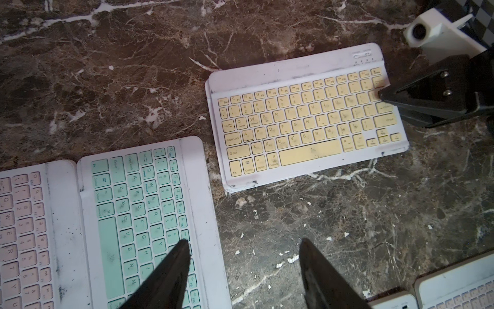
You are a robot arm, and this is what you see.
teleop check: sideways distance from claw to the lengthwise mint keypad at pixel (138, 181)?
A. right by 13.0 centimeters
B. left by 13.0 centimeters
B.
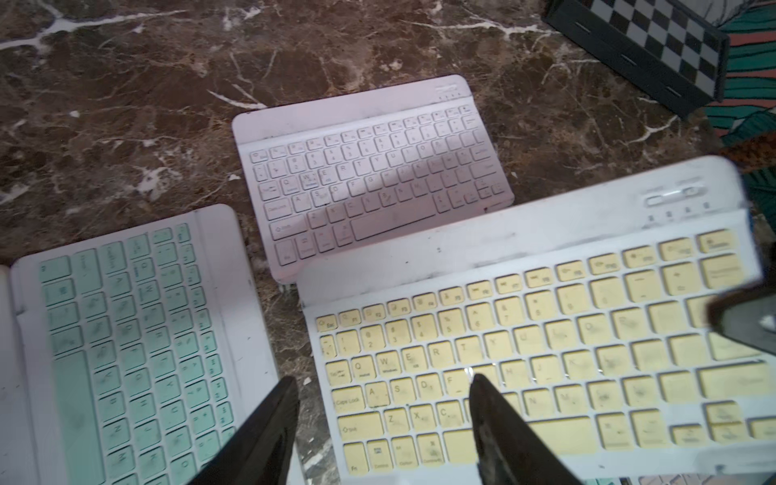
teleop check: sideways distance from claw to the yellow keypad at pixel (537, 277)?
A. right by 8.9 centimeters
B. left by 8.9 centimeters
A.
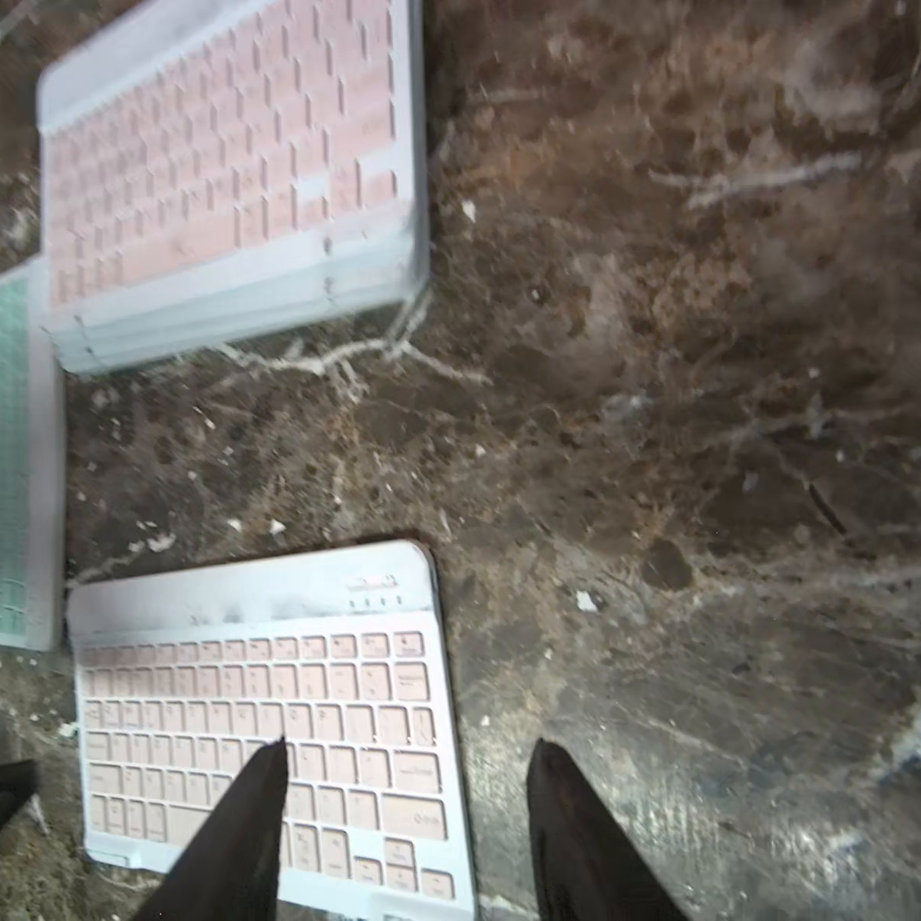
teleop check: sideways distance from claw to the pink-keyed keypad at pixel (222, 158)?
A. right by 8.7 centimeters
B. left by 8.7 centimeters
B.
